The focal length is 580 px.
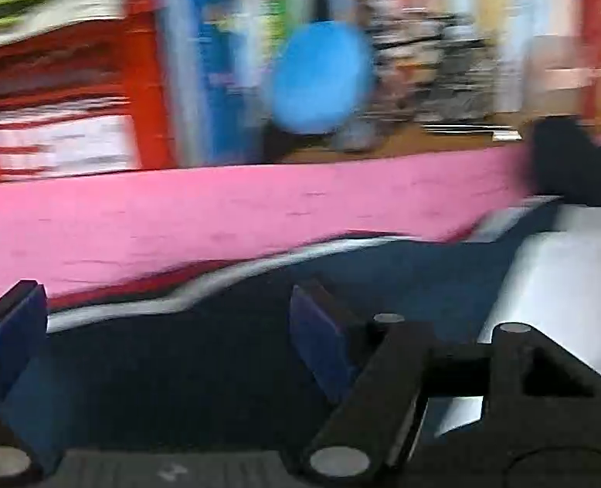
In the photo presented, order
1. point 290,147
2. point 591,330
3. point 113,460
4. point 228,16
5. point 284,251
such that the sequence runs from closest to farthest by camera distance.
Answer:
point 113,460
point 591,330
point 284,251
point 228,16
point 290,147

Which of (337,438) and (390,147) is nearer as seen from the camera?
(337,438)

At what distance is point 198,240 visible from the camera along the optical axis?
1.062 feet

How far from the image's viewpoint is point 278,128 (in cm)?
39.0

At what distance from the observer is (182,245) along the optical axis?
321 mm

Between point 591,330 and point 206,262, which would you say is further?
point 206,262

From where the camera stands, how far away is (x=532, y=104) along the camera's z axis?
432 millimetres

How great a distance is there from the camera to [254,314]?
0.850ft

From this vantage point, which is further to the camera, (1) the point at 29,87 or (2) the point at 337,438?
(1) the point at 29,87

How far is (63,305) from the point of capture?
27.7 cm

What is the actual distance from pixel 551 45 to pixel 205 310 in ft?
1.146

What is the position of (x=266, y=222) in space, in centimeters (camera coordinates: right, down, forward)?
(-1.9, -1.2, 33.6)

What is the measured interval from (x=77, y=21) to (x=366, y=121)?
225 millimetres

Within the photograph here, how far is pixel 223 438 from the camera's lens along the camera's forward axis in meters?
0.208

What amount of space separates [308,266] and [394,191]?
105mm

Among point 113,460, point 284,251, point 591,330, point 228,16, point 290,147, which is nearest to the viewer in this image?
point 113,460

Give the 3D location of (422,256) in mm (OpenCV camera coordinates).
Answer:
(61, 7, 284)

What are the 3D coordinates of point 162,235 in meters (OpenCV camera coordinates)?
(-0.080, -0.005, 0.329)

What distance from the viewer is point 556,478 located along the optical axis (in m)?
0.061

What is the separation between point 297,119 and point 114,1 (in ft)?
0.482

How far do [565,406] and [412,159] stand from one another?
0.331 m

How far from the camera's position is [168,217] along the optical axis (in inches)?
13.46

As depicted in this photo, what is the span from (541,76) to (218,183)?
267mm
